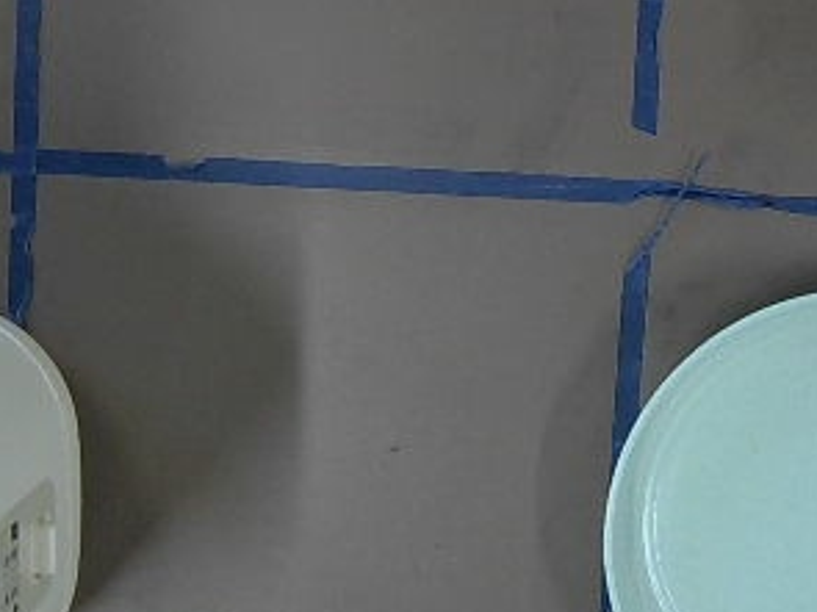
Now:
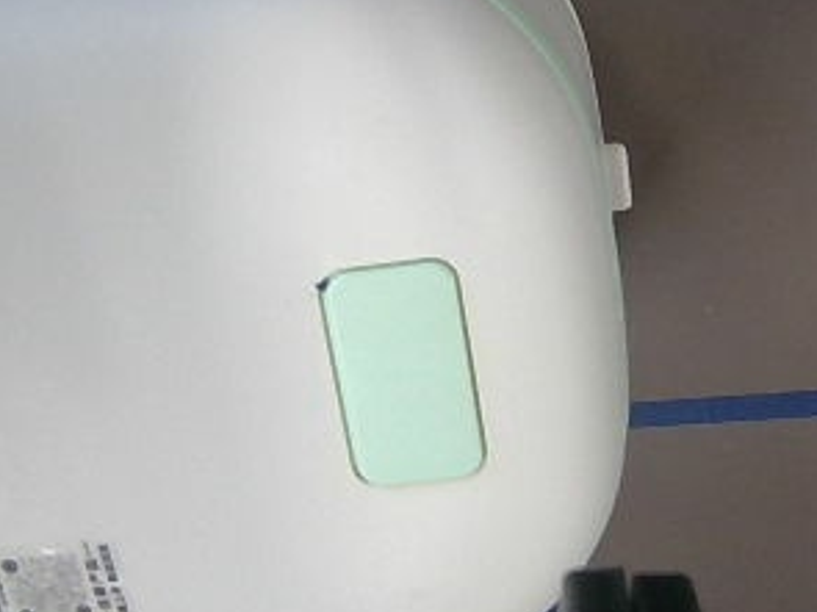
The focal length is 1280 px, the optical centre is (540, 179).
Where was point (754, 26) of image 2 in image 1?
[232, 433]
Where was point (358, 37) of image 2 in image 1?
out of view
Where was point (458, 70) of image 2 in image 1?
out of view
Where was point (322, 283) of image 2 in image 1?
out of view
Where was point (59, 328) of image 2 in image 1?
out of view
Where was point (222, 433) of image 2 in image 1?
out of view
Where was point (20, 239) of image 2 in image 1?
out of view
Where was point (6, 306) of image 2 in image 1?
out of view
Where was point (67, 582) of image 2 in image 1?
out of view
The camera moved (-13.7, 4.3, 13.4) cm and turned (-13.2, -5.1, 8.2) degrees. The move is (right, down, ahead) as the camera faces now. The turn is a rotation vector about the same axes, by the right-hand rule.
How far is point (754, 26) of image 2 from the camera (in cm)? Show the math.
Same point in image 1: (232, 433)
Lens distortion: small
Corrected for the turn = (232, 433) rotated by (13.2, 5.1, -8.2) degrees = (373, 166)
Shift in x = 373 − 754 = -381 px
Pixels from centre = 373 − 540 = -167 px
Depth = (focal length × move right − pixels from centre × move ahead) ÷ shift = (1280 × (-13.7) − (-167) × 13.4) ÷ (-381) = (-17536 − (-2237.8)) ÷ (-381) = -15298.2 ÷ (-381) = 40.2 cm
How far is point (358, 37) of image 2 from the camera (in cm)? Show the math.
Same point in image 1: out of view, so can't triangulate
Estimated depth ≈ 22.6 cm
